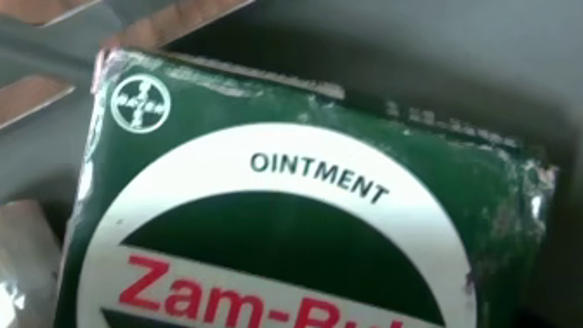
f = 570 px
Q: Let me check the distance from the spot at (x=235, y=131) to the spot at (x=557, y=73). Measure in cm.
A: Straight line: 5.4 cm.
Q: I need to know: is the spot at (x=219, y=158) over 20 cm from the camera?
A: No.
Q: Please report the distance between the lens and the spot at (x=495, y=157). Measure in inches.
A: Somewhere near 2.9 in.
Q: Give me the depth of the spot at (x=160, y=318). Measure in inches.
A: 3.1 in, roughly.
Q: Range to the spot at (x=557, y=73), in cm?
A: 9.3 cm.
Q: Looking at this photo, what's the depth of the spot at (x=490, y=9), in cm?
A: Around 9.2 cm.
